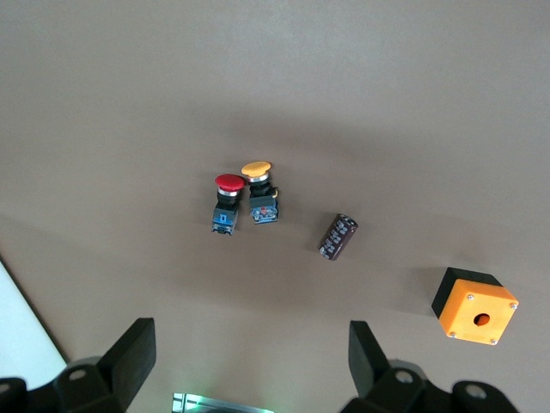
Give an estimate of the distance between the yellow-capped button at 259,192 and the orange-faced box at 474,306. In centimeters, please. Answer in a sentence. From the yellow-capped button at 259,192 to the orange-faced box at 474,306 it is 33 cm.
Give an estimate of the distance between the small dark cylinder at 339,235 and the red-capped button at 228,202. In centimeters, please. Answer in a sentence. From the small dark cylinder at 339,235 to the red-capped button at 228,202 it is 16 cm.
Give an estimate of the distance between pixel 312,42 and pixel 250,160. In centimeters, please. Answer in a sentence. From pixel 312,42 to pixel 250,160 it is 16 cm.
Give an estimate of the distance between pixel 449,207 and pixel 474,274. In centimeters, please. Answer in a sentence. From pixel 449,207 to pixel 474,274 it is 11 cm.
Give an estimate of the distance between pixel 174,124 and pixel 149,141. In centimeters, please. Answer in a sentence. From pixel 174,124 to pixel 149,141 it is 4 cm.
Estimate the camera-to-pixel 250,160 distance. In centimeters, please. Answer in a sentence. The range from the camera to pixel 250,160 is 45 cm.
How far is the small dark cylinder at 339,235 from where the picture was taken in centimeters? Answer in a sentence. The small dark cylinder at 339,235 sits 46 cm from the camera.
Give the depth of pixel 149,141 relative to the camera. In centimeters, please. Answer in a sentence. The distance from the camera to pixel 149,141 is 45 cm.
